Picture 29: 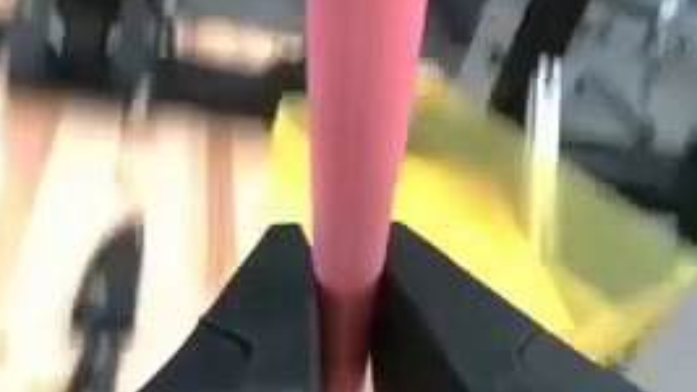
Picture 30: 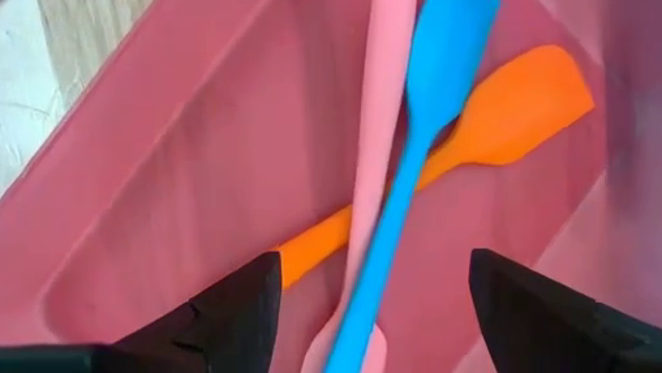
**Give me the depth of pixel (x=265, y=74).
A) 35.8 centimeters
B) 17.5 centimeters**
B

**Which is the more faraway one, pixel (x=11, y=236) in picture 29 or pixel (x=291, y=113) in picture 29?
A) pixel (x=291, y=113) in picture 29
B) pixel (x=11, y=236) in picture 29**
A

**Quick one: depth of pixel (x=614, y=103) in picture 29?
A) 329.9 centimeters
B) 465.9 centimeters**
A

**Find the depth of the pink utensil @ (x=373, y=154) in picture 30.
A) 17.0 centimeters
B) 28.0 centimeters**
A

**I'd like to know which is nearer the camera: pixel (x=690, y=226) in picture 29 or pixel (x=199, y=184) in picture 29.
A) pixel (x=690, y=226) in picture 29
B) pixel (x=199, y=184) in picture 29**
B

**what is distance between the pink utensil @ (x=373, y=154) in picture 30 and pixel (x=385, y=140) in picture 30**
0.7 centimeters

